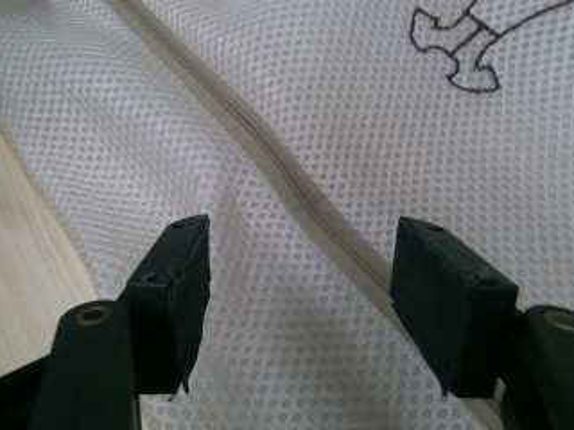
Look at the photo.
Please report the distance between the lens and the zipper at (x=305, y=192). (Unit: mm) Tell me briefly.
The depth of the zipper at (x=305, y=192) is 142 millimeters.
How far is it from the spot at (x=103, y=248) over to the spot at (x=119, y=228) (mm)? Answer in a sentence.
Between the spot at (x=103, y=248) and the spot at (x=119, y=228), the distance is 9 millimeters.
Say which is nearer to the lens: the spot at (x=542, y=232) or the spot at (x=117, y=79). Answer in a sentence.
Of the spot at (x=542, y=232) and the spot at (x=117, y=79), the shallower in depth is the spot at (x=542, y=232).
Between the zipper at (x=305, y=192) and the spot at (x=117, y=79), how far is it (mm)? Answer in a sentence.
The actual distance between the spot at (x=117, y=79) and the zipper at (x=305, y=192) is close to 97 millimeters.
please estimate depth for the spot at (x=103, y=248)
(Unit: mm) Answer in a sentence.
Relative to the camera, the spot at (x=103, y=248) sits at a depth of 136 millimeters.
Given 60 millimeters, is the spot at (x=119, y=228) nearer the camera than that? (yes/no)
No.
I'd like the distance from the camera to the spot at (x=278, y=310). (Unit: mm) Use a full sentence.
The distance between the camera and the spot at (x=278, y=310) comes out to 129 millimeters.
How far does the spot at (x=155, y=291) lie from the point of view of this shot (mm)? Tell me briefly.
The spot at (x=155, y=291) is at a depth of 66 millimeters.
